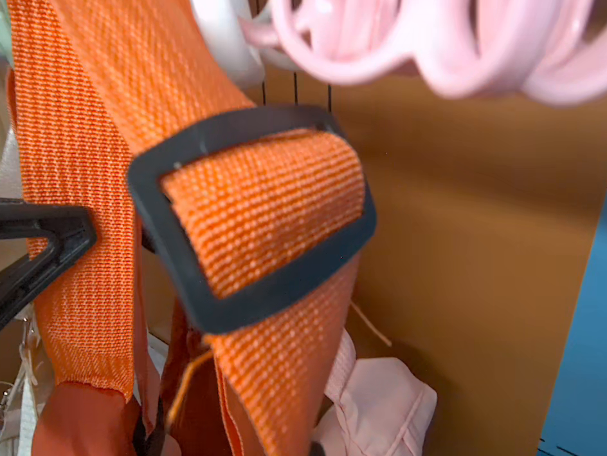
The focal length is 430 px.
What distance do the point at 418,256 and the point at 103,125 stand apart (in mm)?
281

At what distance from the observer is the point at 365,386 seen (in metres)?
0.295

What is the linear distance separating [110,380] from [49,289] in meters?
0.052

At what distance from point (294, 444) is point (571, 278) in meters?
0.301

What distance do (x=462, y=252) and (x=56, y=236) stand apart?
28.6 cm

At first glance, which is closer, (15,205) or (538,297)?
(15,205)

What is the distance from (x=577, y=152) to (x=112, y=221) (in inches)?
10.65

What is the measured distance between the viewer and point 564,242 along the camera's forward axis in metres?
0.297

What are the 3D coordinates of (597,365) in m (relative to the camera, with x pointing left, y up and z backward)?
(-0.211, -0.092, -0.316)

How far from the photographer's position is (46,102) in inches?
5.71

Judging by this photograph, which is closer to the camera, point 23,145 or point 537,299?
point 23,145

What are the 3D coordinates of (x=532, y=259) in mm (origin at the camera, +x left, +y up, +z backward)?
(-164, -21, -314)

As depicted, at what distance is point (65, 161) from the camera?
155 millimetres

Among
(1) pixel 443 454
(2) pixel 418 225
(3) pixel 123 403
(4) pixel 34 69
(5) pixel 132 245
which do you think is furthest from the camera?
(1) pixel 443 454

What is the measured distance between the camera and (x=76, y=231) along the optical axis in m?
0.163

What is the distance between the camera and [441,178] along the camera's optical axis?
331 mm

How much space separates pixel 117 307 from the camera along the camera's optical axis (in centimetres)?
18.6

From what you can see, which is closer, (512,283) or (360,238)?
(360,238)

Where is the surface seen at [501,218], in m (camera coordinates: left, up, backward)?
(-0.143, 0.007, -0.315)

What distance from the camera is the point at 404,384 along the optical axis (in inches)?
12.33

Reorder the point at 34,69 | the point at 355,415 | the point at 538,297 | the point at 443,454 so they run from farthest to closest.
the point at 443,454 > the point at 538,297 > the point at 355,415 > the point at 34,69

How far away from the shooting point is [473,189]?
0.320 m

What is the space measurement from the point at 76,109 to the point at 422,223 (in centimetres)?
27.4
